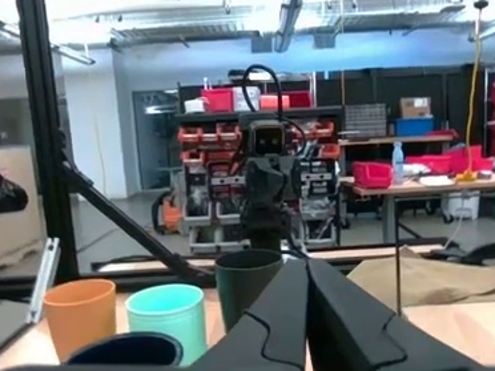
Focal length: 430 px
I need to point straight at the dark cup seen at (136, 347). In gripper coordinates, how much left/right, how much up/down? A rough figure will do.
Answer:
The in-plane displacement from the gripper axis to the dark cup seen at (136, 347) amounts to 126 mm left and 209 mm down.
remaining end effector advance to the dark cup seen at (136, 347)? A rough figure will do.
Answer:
Estimated 228 mm.
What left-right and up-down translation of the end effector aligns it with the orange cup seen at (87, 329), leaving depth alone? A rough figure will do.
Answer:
198 mm left and 233 mm down should do it.
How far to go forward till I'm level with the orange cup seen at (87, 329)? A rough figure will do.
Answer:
Approximately 286 mm.
